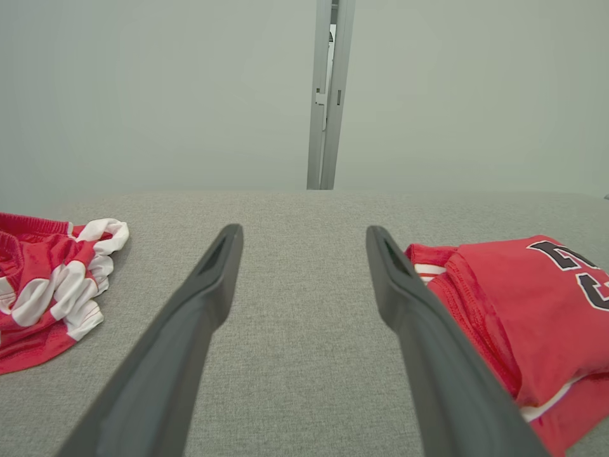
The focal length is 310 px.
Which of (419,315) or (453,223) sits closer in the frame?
(419,315)

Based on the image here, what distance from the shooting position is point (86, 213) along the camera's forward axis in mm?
426

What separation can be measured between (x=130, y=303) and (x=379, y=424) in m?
0.228

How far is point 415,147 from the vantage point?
847mm

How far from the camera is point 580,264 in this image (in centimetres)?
30.5

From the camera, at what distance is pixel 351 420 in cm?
21.1

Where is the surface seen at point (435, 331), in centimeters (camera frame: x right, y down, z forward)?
(3.0, 2.3, 7.1)

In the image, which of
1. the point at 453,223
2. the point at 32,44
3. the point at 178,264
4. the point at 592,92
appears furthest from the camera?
the point at 592,92

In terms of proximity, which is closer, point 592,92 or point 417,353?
point 417,353

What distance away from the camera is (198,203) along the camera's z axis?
0.457 metres

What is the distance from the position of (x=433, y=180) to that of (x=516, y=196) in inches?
13.93

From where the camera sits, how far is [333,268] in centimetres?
33.2

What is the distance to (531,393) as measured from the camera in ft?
0.632

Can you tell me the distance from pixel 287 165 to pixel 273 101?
17.0cm

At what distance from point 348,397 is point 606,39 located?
110.8 cm

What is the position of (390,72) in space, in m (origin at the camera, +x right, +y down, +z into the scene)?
(0.209, -0.379, 0.738)

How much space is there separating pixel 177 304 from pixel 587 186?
1.327m

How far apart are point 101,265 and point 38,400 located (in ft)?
0.421

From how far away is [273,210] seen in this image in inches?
17.41

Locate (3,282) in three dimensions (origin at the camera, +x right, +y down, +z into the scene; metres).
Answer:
(-0.227, 0.041, 0.218)

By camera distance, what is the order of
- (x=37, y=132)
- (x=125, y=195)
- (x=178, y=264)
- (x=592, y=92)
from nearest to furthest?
(x=178, y=264) < (x=125, y=195) < (x=37, y=132) < (x=592, y=92)

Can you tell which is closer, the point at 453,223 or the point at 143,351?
the point at 143,351

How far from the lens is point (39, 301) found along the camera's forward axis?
231 mm
